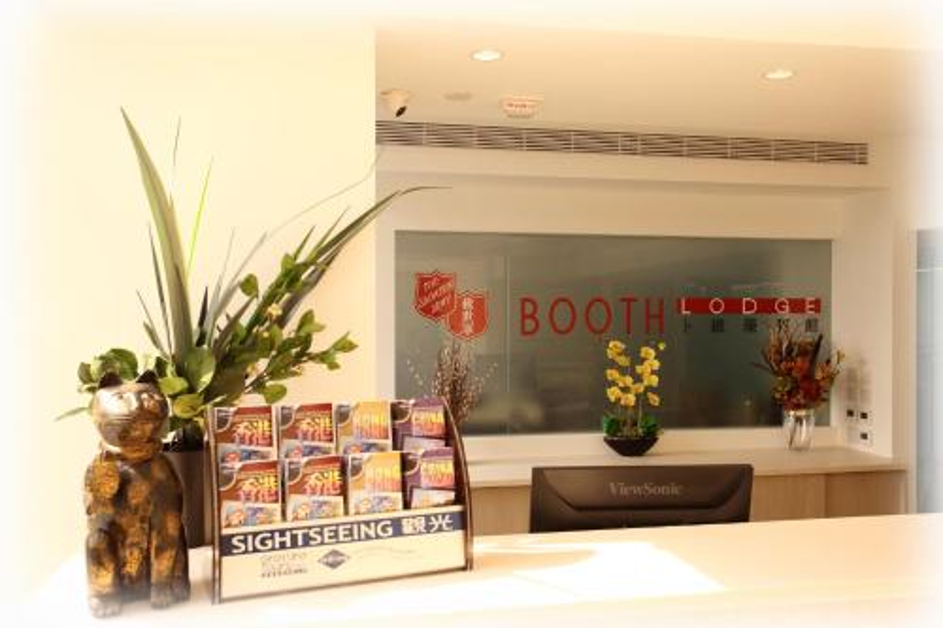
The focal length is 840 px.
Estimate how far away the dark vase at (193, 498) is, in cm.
161.1
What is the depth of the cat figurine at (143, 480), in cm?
130.7
